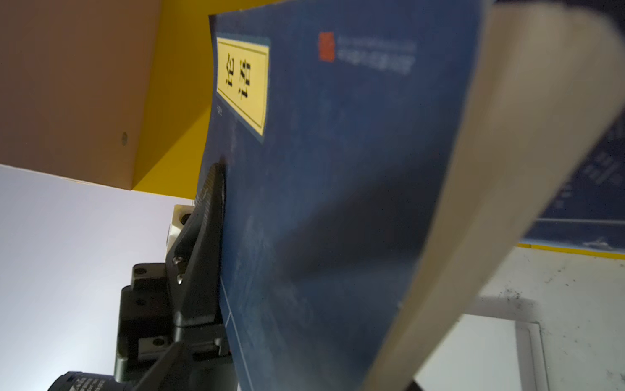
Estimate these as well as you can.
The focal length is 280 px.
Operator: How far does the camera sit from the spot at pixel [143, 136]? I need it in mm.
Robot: The spot at pixel [143, 136] has a depth from the camera of 229 millimeters.
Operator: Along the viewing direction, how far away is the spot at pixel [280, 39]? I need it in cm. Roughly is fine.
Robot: The spot at pixel [280, 39] lies at roughly 8 centimeters from the camera.
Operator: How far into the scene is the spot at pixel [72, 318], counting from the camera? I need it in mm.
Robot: The depth of the spot at pixel [72, 318] is 605 millimeters.
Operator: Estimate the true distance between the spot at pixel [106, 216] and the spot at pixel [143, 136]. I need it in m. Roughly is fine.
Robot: Measured point to point, the spot at pixel [106, 216] and the spot at pixel [143, 136] are 0.55 meters apart.
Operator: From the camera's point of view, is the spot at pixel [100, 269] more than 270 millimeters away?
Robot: yes
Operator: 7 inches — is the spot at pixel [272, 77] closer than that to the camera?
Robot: yes
